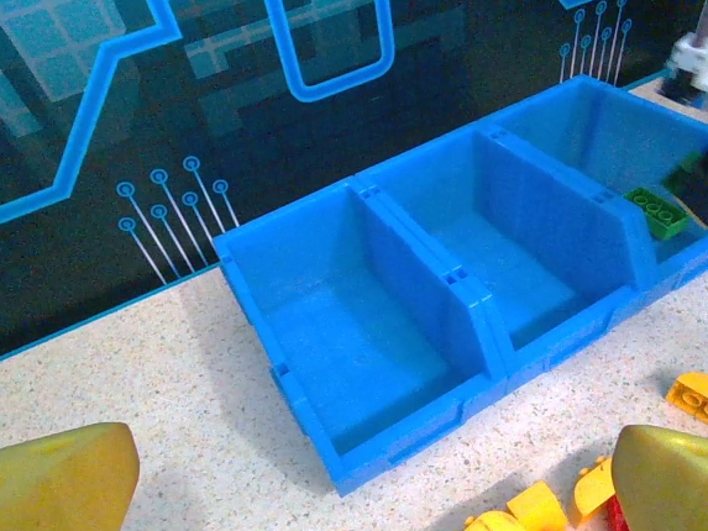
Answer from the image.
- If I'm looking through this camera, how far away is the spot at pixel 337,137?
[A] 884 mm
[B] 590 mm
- [B]
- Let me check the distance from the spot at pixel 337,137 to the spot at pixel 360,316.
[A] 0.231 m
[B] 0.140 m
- [A]
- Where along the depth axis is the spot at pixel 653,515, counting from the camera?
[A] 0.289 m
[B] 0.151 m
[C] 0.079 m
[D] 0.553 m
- [C]
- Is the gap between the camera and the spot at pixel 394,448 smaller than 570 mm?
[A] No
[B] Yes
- [B]
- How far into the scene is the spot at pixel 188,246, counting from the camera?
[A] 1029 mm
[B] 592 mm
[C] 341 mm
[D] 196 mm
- [B]
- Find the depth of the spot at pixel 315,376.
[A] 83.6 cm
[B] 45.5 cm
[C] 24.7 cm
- [B]
